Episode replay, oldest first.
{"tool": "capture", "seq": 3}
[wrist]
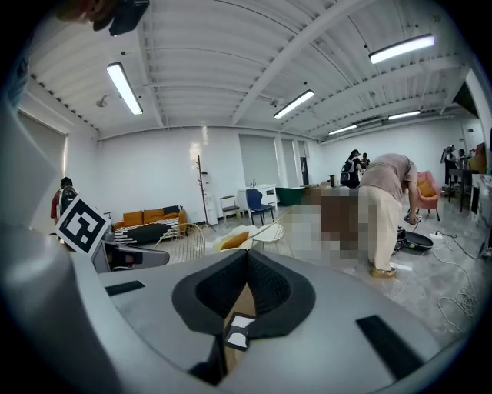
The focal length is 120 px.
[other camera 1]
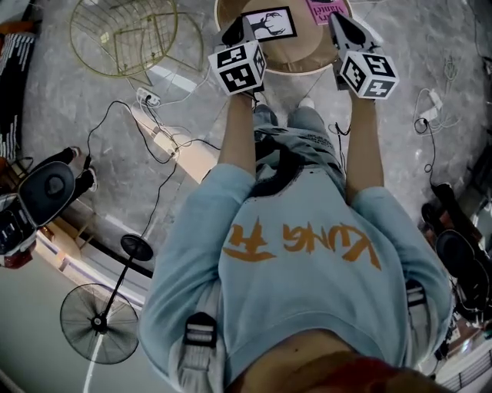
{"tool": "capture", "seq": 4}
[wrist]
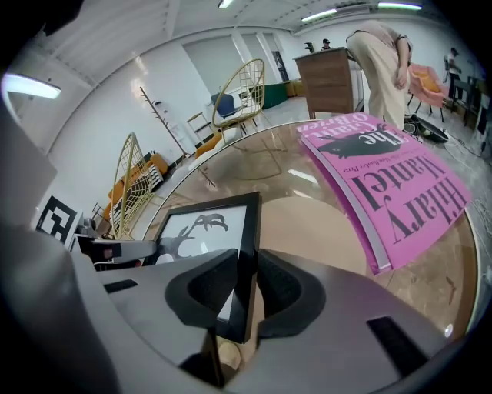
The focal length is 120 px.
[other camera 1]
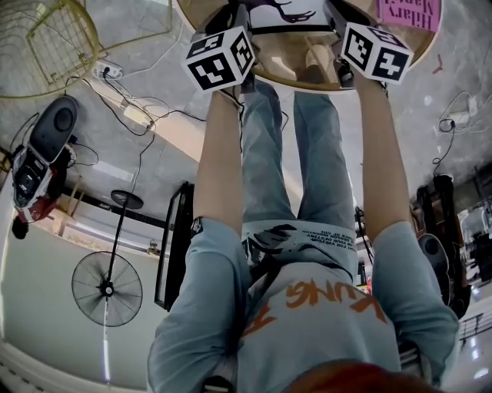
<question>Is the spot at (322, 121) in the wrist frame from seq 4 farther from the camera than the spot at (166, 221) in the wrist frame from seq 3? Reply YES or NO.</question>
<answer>NO.</answer>
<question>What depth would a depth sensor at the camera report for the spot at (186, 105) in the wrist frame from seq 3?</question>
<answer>About 2.12 m.</answer>
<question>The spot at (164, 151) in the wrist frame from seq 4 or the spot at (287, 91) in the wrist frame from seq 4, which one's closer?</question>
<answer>The spot at (164, 151) in the wrist frame from seq 4.</answer>
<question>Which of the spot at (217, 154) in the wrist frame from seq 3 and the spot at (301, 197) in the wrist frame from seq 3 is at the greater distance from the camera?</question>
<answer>The spot at (301, 197) in the wrist frame from seq 3.</answer>
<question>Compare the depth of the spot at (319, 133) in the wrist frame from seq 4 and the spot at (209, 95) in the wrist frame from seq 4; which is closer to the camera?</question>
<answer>The spot at (319, 133) in the wrist frame from seq 4.</answer>
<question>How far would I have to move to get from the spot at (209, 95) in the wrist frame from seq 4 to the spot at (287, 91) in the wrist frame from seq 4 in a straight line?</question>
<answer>About 2.38 m.</answer>
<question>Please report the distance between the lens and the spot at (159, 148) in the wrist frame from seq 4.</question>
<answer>About 2.27 m.</answer>
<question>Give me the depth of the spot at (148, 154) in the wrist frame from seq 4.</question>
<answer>About 2.15 m.</answer>
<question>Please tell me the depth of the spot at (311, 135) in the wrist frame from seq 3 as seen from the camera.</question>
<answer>About 4.53 m.</answer>
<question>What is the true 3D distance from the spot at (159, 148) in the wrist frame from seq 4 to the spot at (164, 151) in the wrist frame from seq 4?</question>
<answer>About 0.13 m.</answer>
